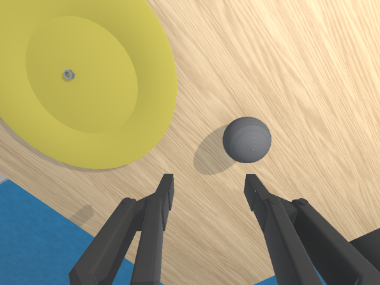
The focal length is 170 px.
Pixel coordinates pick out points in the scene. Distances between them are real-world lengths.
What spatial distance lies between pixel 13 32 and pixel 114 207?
258mm

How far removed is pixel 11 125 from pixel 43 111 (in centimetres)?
4.2

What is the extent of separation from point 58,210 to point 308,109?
418 millimetres

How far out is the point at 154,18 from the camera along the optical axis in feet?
0.577

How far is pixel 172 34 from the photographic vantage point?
194mm

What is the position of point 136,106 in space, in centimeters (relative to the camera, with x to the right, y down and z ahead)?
(-6.9, -4.6, 22.0)

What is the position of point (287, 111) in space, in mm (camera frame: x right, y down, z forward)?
(128, -41, 221)

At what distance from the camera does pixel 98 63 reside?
7.99 inches

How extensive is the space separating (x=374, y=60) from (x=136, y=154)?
313 mm

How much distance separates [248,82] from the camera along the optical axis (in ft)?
0.687

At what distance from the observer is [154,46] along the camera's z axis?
0.613ft

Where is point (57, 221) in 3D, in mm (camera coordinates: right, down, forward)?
(-1153, 691, 1491)

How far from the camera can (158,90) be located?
20.5 centimetres

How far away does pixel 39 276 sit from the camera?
1784mm

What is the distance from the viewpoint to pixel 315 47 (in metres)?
0.194

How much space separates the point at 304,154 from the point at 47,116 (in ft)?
1.170

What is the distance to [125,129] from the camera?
229 mm
